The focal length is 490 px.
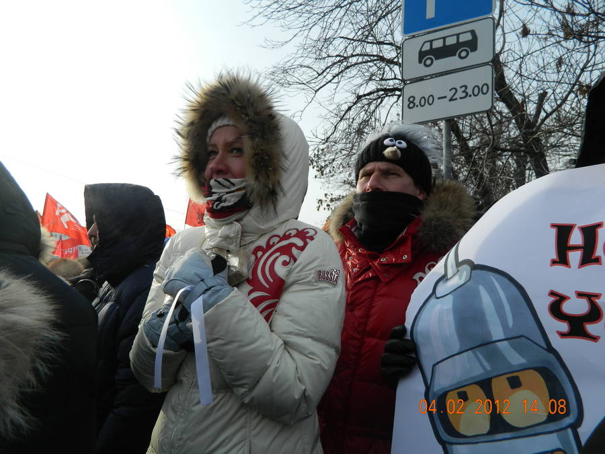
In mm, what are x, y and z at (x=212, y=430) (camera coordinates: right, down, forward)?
(-282, 639, 1536)

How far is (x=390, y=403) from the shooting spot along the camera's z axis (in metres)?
1.90

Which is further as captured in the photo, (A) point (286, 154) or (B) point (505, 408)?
(A) point (286, 154)

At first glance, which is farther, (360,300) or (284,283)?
(360,300)

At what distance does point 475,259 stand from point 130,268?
1.95m

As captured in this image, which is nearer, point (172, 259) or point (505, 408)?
point (505, 408)

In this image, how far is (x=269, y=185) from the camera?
181 cm

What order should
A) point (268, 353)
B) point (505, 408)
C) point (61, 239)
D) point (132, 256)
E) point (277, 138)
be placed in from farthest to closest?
point (61, 239) → point (132, 256) → point (277, 138) → point (268, 353) → point (505, 408)

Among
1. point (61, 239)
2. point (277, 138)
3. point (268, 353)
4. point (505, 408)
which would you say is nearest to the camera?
point (505, 408)

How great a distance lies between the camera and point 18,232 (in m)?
1.55

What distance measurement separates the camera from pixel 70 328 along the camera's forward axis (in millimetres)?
1505

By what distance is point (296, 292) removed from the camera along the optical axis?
1.64m

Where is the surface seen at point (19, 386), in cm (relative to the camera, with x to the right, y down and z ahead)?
(-68, 38, 117)

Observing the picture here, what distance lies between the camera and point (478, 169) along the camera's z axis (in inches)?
255

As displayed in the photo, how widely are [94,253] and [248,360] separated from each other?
5.71ft

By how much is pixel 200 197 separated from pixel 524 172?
19.9 ft

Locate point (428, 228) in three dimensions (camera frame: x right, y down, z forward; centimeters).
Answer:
(54, 1, 208)

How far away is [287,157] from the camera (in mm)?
1907

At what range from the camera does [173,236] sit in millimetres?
2049

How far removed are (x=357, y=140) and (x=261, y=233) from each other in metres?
6.20

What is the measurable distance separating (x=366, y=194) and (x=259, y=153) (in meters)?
0.68

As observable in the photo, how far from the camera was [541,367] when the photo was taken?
1.20 metres

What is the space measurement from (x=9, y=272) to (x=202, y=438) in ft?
2.49
